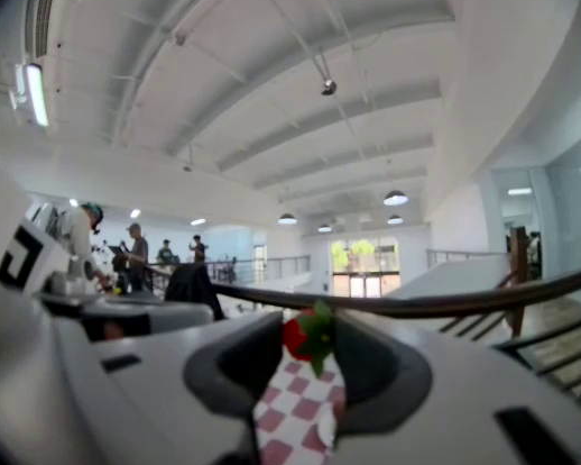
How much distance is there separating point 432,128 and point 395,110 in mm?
1202

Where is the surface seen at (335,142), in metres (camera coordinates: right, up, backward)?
(1.074, 2.205, -3.698)

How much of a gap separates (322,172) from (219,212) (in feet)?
10.948

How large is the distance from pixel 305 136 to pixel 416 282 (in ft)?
11.128

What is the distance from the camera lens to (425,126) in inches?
103.80

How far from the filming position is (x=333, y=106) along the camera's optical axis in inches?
104.61

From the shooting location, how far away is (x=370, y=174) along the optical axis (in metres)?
4.882

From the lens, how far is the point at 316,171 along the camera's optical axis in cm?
471.8

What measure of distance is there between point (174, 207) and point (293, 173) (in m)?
3.570

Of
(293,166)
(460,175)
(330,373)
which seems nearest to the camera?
(330,373)

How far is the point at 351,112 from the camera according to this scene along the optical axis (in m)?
2.634

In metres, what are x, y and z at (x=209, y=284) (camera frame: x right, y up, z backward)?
(-0.444, -0.282, -0.861)

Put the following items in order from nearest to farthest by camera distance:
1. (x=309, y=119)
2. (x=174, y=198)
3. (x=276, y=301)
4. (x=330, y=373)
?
(x=330, y=373), (x=276, y=301), (x=309, y=119), (x=174, y=198)

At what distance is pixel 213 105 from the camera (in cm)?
247.8

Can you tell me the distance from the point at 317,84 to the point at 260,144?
80.56 inches

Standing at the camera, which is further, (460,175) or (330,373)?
(460,175)

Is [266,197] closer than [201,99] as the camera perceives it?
No

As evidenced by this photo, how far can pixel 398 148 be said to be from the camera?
3414mm

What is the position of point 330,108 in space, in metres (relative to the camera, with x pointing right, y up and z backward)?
(0.717, 2.376, -2.722)

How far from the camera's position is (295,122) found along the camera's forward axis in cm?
316.4

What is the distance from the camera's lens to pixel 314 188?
6.103 meters

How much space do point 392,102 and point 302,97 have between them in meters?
1.607

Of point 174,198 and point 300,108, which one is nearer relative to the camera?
point 300,108
